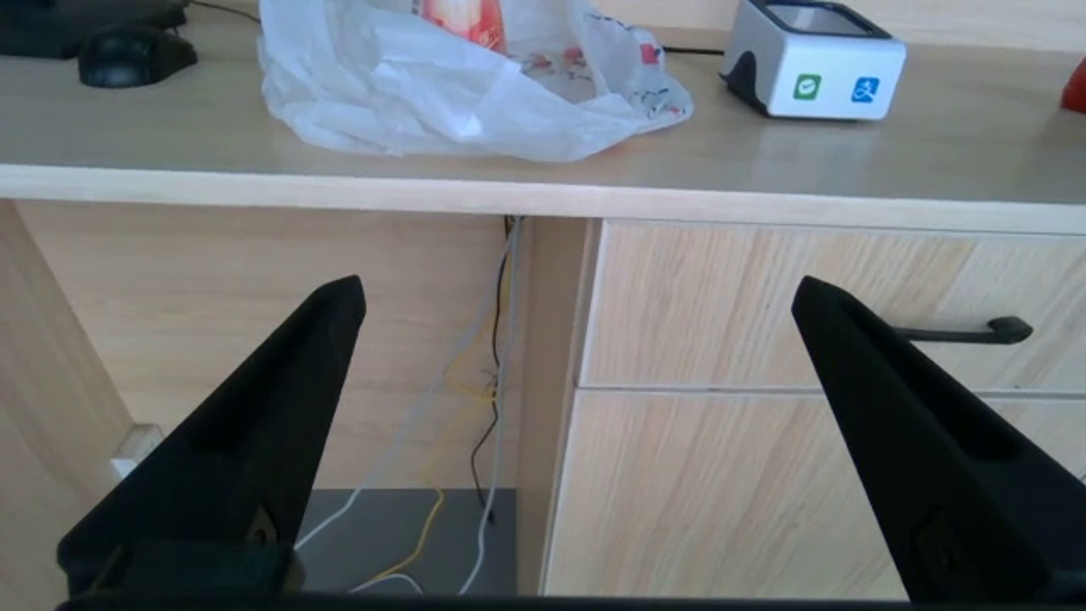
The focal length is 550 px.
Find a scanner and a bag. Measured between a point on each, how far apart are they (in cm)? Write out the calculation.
Scanner: pixel (815, 61), depth: about 40.3 cm
Bag: pixel (459, 94), depth: about 25.4 cm
Offset across the image: about 25.8 cm
Depth offset = 40.3 - 25.4 = 14.9 cm
Total distance = sqrt(offset across the image^2 + depth offset^2) = sqrt(25.8^2 + 14.9^2) = 29.8 cm
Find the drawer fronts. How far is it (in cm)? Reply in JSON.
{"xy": [766, 340], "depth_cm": 40.9}
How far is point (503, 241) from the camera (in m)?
0.817
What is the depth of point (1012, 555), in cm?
6.6
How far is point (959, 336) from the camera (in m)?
0.387
